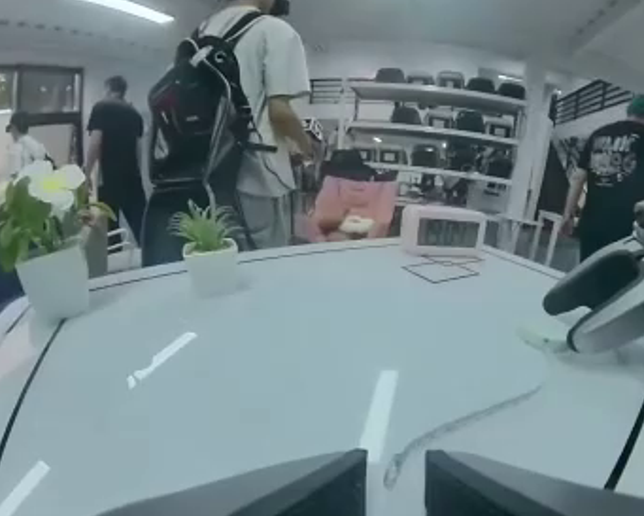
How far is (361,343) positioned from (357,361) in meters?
0.025

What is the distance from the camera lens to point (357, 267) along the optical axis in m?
0.387

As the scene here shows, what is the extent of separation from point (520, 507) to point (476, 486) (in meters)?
0.016

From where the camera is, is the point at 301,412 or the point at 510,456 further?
the point at 301,412

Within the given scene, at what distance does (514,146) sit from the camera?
2.691 m

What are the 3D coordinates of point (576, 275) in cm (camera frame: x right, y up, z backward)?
(23.7, -0.6, -20.3)

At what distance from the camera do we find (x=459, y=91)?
266.4 cm

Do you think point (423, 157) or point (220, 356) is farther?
point (423, 157)

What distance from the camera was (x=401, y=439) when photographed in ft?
0.406

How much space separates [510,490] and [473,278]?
34.2 centimetres

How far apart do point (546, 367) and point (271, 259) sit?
1.178 ft

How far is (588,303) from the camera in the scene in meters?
0.196

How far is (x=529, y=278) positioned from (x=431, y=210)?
0.189 meters

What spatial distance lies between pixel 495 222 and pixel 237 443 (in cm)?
376.4

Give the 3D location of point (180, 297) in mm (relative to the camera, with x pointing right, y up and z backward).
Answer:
(-152, -38, -302)

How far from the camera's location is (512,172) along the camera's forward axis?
109.02 inches

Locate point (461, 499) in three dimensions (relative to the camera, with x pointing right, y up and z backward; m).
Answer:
(0.039, -0.072, -0.059)

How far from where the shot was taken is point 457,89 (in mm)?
2671

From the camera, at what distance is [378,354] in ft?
0.651

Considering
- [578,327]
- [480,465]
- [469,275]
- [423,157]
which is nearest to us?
[480,465]

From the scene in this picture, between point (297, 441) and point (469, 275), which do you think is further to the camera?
point (469, 275)

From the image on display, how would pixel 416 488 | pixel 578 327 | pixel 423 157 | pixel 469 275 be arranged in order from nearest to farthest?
pixel 416 488, pixel 578 327, pixel 469 275, pixel 423 157

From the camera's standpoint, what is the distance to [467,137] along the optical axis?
279.4 centimetres
